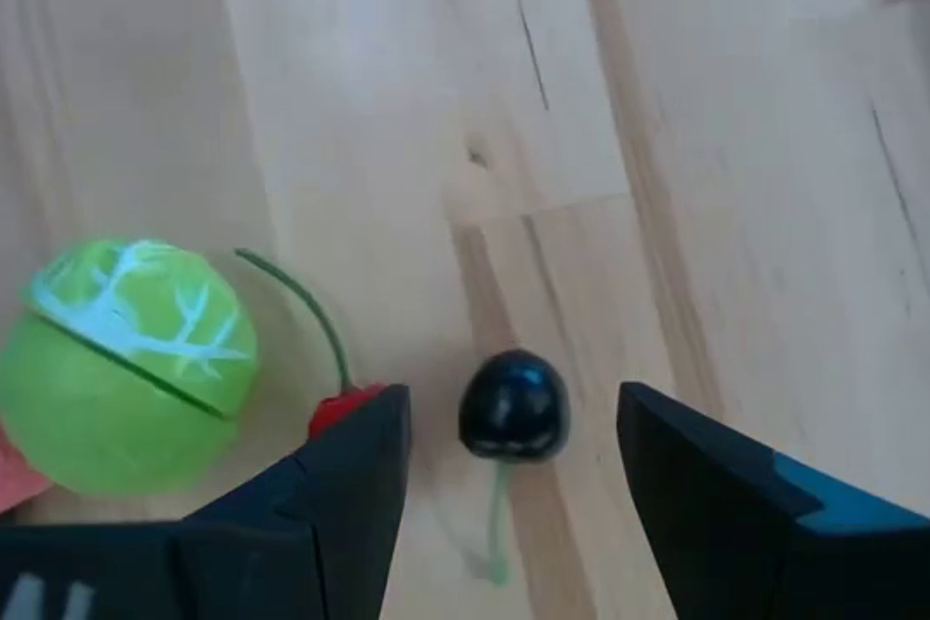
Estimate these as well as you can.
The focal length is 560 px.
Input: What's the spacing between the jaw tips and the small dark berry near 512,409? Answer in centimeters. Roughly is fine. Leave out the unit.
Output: 1
